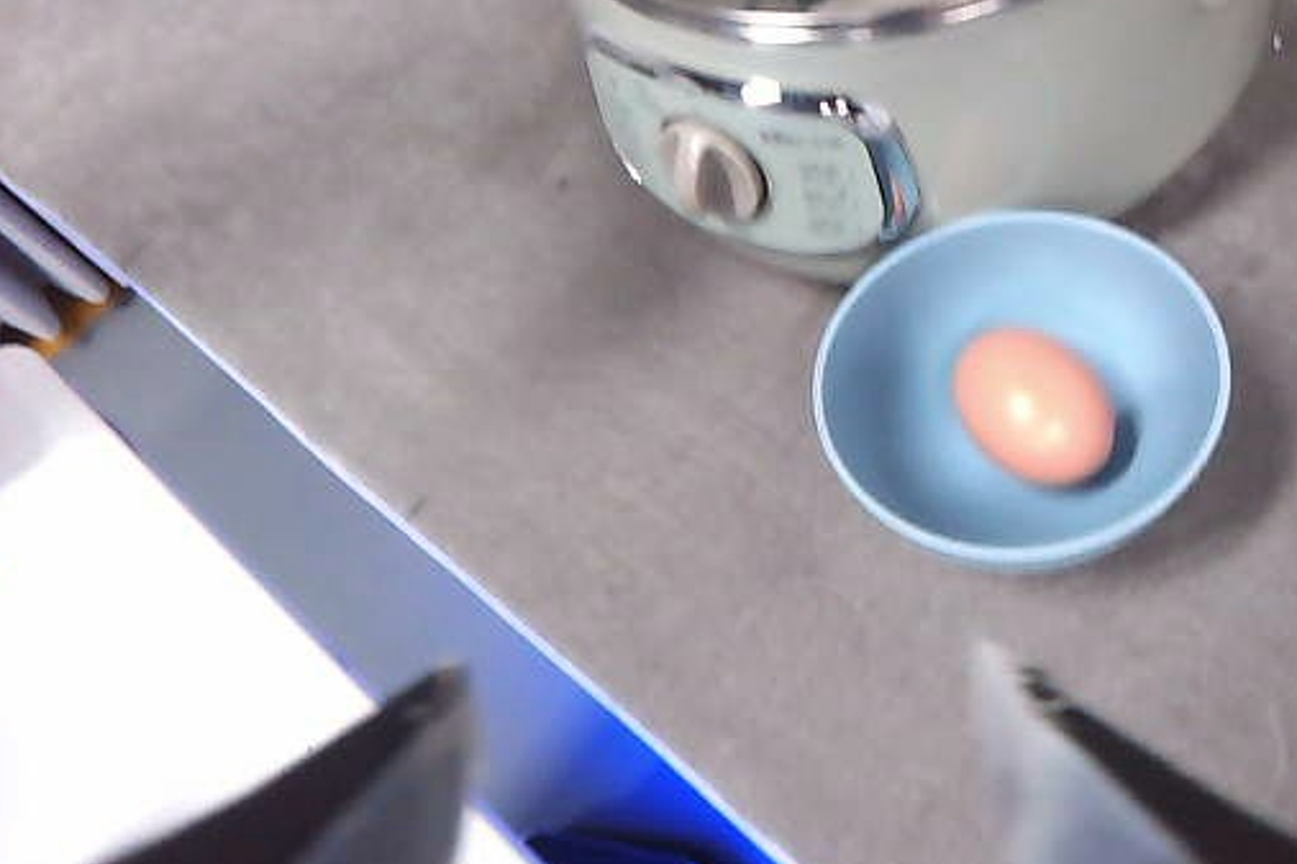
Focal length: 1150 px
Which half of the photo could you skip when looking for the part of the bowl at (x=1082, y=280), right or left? Left
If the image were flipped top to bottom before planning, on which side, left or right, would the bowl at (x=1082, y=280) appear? Right
